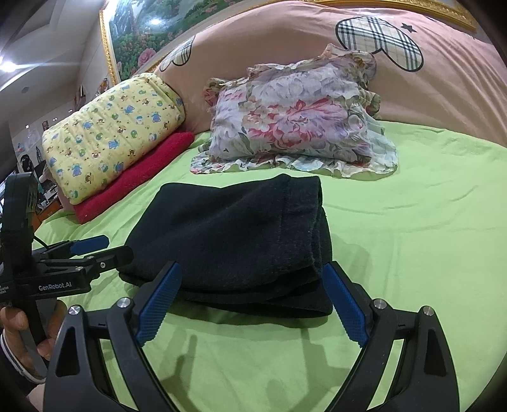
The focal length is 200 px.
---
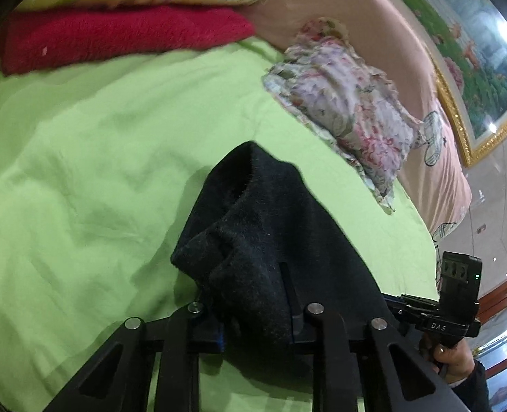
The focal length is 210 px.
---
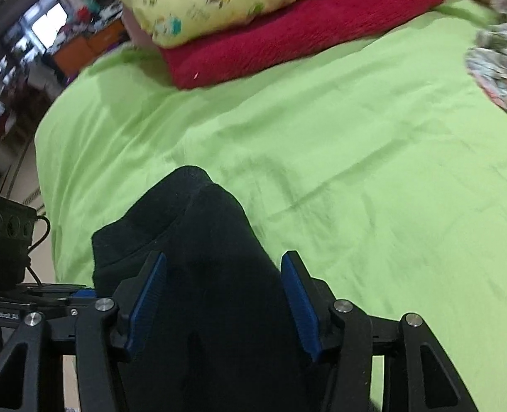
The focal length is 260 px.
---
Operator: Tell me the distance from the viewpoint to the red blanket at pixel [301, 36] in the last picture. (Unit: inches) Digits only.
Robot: 9.6
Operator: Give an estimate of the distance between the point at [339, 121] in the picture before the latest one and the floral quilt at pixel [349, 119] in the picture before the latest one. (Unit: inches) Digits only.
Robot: 0.9
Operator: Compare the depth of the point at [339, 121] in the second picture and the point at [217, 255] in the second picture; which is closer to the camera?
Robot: point at [217, 255] in the second picture
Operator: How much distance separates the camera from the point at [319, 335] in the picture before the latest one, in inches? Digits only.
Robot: 2.5
